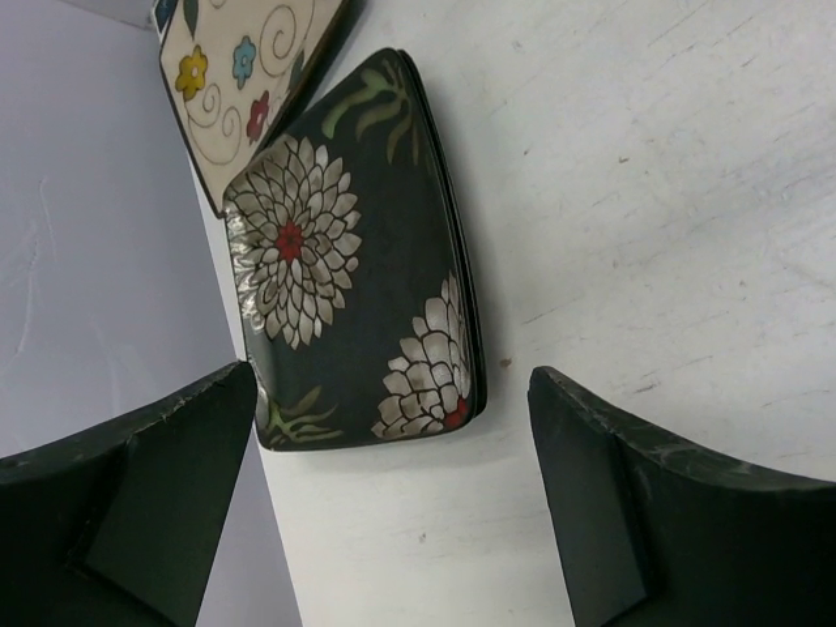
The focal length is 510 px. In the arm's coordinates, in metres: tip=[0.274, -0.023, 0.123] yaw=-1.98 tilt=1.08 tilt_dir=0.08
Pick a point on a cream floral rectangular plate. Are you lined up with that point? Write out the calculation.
Cream floral rectangular plate: pixel (237, 58)
Going straight down, the gripper lands at: (564, 356)
Gap right in the picture ≈ -0.265 m
Gap up in the picture ≈ 0.225 m
Picture right, in the arm's axes = (cos(yaw), sin(yaw)) = (cos(-1.98), sin(-1.98)) = (-0.398, -0.917)
Picture up, in the arm's axes = (-sin(yaw), cos(yaw)) = (0.917, -0.398)
Move = gap right × picture right + gap up × picture up = -0.265 × (-0.398, -0.917) + 0.225 × (0.917, -0.398) = (0.312, 0.153) m
Target = tip + move = (0.274, -0.023) + (0.312, 0.153) = (0.586, 0.130) m
Distance to move = √(0.312² + 0.153²) = 0.347 m
Lined up (within 0.02 m)? 0.347 ≥ 0.02, so no
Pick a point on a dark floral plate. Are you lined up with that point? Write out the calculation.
Dark floral plate: pixel (358, 299)
Going straight down, the gripper lands at: (564, 356)
Gap right in the picture ≈ -0.114 m
Gap up in the picture ≈ 0.028 m
Picture right, in the arm's axes = (cos(yaw), sin(yaw)) = (cos(-1.98), sin(-1.98)) = (-0.398, -0.917)
Picture up, in the arm's axes = (-sin(yaw), cos(yaw)) = (0.917, -0.398)
Move = gap right × picture right + gap up × picture up = -0.114 × (-0.398, -0.917) + 0.028 × (0.917, -0.398) = (0.071, 0.093) m
Target = tip + move = (0.274, -0.023) + (0.071, 0.093) = (0.345, 0.070) m
Distance to move = √(0.071² + 0.093²) = 0.117 m
Lined up (within 0.02 m)? 0.117 ≥ 0.02, so no
